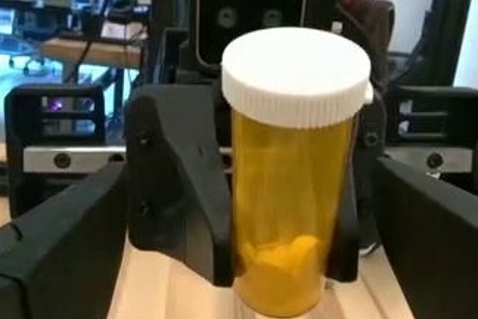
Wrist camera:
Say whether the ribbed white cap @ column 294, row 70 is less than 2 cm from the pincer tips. No.
